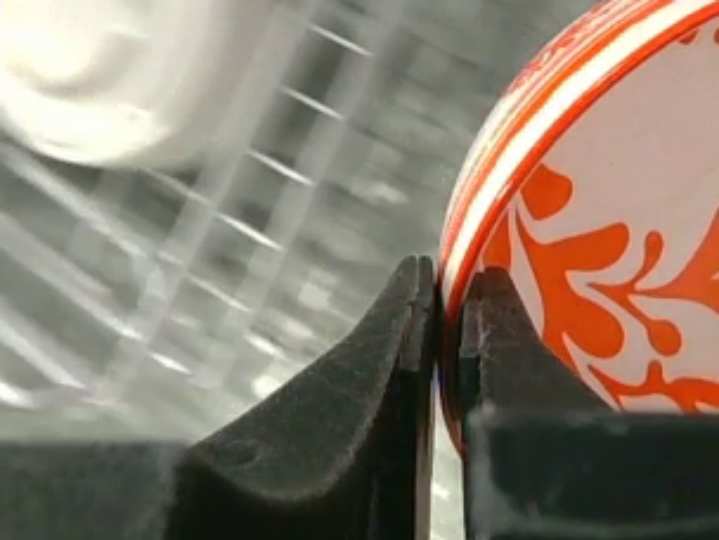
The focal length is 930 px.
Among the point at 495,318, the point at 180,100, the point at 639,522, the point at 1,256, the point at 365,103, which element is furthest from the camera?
the point at 1,256

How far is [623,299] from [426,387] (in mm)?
90

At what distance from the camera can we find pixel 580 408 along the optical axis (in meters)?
0.085

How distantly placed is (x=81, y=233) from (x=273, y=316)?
0.108m

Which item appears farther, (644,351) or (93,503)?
(644,351)

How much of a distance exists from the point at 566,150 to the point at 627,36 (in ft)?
0.106

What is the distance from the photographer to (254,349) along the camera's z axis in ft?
1.345

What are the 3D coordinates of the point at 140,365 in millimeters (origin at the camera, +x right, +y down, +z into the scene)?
(-95, 41, 437)

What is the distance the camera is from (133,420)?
0.439m

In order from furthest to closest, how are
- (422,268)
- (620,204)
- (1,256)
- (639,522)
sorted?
(1,256)
(620,204)
(422,268)
(639,522)

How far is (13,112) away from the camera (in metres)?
0.347

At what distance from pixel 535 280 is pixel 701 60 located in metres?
0.047

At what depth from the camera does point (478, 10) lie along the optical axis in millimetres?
363

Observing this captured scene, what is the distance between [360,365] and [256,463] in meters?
0.026

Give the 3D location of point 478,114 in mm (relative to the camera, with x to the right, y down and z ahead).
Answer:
(47, -61, 364)

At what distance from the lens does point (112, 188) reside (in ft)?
1.454

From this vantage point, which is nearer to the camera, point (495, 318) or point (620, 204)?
point (495, 318)

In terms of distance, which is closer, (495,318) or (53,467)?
(53,467)

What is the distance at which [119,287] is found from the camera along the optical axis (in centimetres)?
44.2

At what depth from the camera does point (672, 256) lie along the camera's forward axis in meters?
0.172

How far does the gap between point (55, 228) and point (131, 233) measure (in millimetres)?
44

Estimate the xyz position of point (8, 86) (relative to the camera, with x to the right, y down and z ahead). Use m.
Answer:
(-0.123, -0.066, 0.345)

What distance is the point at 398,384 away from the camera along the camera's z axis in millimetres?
96
